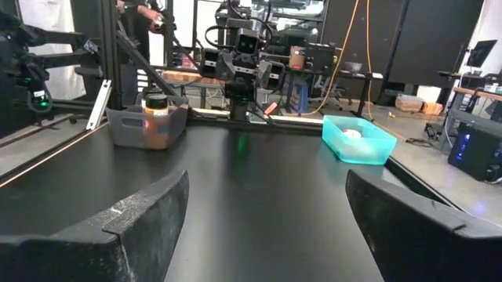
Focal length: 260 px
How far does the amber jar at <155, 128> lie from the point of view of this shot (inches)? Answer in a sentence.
From where the picture was taken, the amber jar at <155, 128> is about 20.9 inches away.
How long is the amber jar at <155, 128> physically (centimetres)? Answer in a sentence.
Based on the photo, the length of the amber jar at <155, 128> is estimated at 11.6 centimetres.
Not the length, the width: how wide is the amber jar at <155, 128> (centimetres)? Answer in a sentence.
The estimated width of the amber jar at <155, 128> is 4.5 centimetres.
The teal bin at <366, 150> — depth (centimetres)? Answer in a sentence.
The teal bin at <366, 150> appears at a camera distance of 58.0 centimetres.
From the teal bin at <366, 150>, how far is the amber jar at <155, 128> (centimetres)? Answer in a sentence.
Between the teal bin at <366, 150> and the amber jar at <155, 128>, the distance is 46.6 centimetres.
